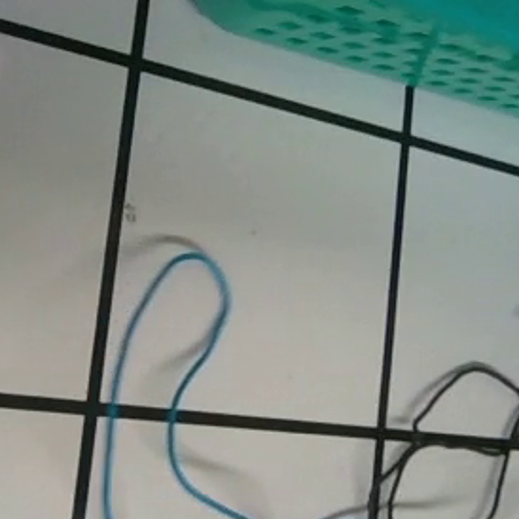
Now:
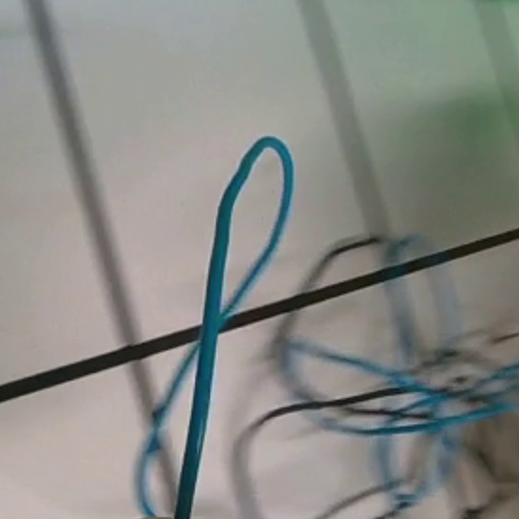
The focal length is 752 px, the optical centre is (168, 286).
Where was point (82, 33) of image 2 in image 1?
[423, 188]
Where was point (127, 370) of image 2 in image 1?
[369, 443]
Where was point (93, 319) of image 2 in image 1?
[360, 397]
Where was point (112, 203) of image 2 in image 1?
[401, 319]
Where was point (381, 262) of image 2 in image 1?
out of view
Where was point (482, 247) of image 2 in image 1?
out of view
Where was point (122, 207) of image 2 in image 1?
[406, 324]
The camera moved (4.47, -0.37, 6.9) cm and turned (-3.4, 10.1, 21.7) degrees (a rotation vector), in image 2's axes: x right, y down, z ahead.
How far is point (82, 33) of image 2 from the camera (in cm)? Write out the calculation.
In image 1: (423, 188)
Lens distortion: small
Without the rotation = (423, 188) rotated by (3.4, -10.1, -21.7) degrees = (227, 87)
Disparity in x = 227 - 82 = 145 px
Pixels from centre = 227 - 168 = 59 px
Depth = (focal length * move right - pixels from centre * move ahead) / disparity = (752 * 4.47 - 59 * 6.9) / 145 = (3361.44 - 407.1) / 145 = 2954.34 / 145 = 20.4 cm
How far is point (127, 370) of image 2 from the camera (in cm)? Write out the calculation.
In image 1: (369, 443)
Lens distortion: small
Without the rotation = (369, 443) rotated by (3.4, -10.1, -21.7) degrees = (267, 336)
Disparity in x = 267 - 127 = 140 px
Pixels from centre = 267 - 168 = 99 px
Depth = (focal length * move right - pixels from centre * move ahead) / disparity = (752 * 4.47 - 99 * 6.9) / 140 = (3361.44 - 683.1) / 140 = 2678.34 / 140 = 19.1 cm
